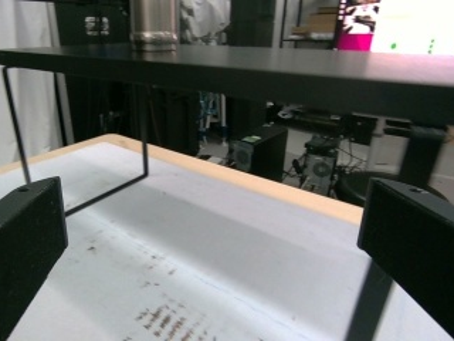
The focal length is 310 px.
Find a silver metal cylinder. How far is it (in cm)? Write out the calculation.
Position in the image: (146, 22)
Opposite edges: (131, 25), (178, 25)
Size in pixels = 178 - 131 = 47 px
Real size: about 4.2 cm
Depth = focal length * real size / size in pixels = 310 * 4.2 / 47 = 27.7 cm
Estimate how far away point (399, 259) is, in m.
0.080
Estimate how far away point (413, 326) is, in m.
0.266
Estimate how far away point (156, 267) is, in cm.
33.4
